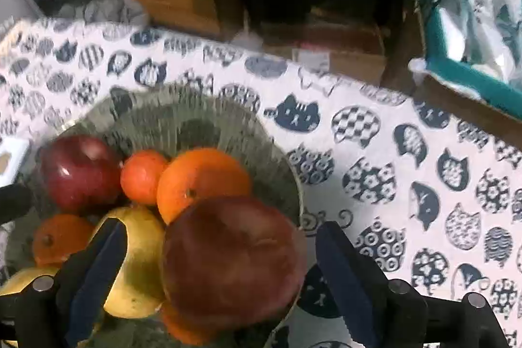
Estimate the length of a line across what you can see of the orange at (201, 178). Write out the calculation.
Real size ≈ 6.0 cm
Edge pixels: (157, 195), (240, 165)
Size in the image = sqrt((240 - 157)^2 + (195 - 165)^2) = 88 px
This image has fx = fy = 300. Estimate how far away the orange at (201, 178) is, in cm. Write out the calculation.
Distance from the camera = focal length * real size / size in the image = 300 * 6.0 / 88 = 20.5 cm
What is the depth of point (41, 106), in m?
0.33
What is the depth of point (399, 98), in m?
0.22
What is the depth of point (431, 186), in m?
0.20
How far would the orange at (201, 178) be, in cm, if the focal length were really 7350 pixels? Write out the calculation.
Distance from the camera = focal length * real size / size in the image = 7350 * 6.0 / 88 = 501.1 cm
